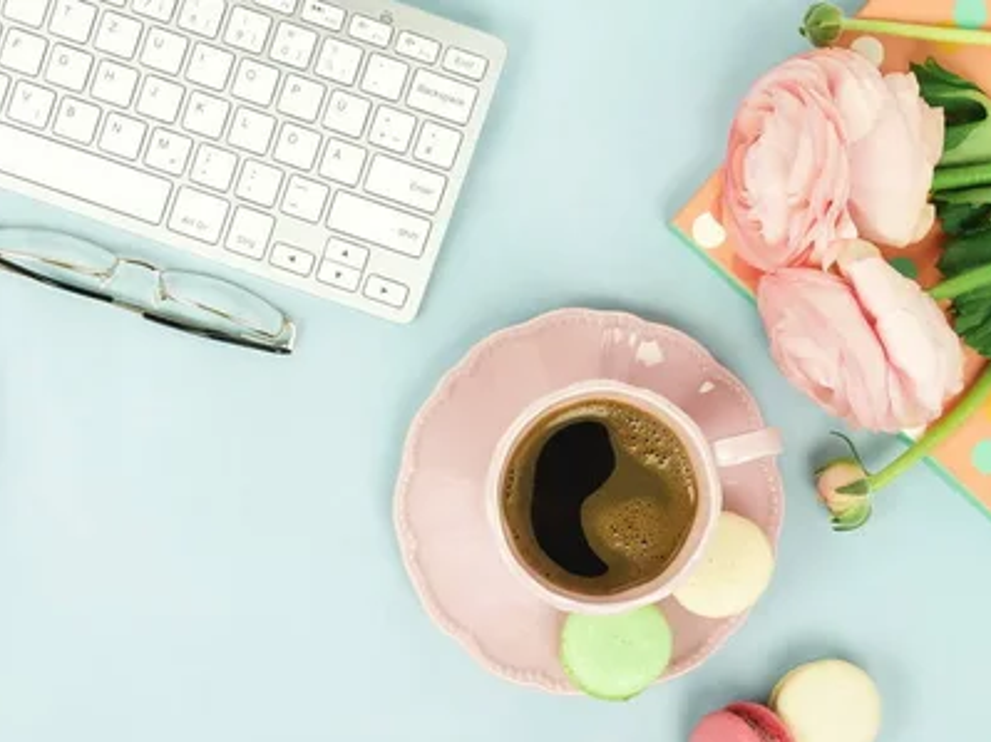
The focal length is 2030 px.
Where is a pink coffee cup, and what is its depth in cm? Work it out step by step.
Pixel: (701, 470)
Endpoints: (497, 544), (776, 430)
Apparent size = √((776 - 497)² + (544 - 430)²) = 301 px
Physical size ≈ 11.3 cm
Depth = focal length × physical size / apparent size = 2030 × 11.3 / 301 = 76.2 cm
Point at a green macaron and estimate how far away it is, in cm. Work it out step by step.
Pixel: (617, 653)
Endpoints: (565, 663), (671, 641)
Apparent size = √((671 - 565)² + (663 - 641)²) = 108 px
Physical size ≈ 4.2 cm
Depth = focal length × physical size / apparent size = 2030 × 4.2 / 108 = 78.9 cm
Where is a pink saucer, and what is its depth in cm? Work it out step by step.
Pixel: (475, 435)
Endpoints: (430, 614), (684, 336)
Apparent size = √((684 - 430)² + (614 - 336)²) = 377 px
Physical size ≈ 15.0 cm
Depth = focal length × physical size / apparent size = 2030 × 15.0 / 377 = 80.8 cm
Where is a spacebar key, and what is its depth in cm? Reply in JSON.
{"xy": [58, 167], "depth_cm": 80.5}
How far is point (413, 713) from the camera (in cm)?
82.8
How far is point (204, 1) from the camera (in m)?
0.801
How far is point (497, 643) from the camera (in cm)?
81.1
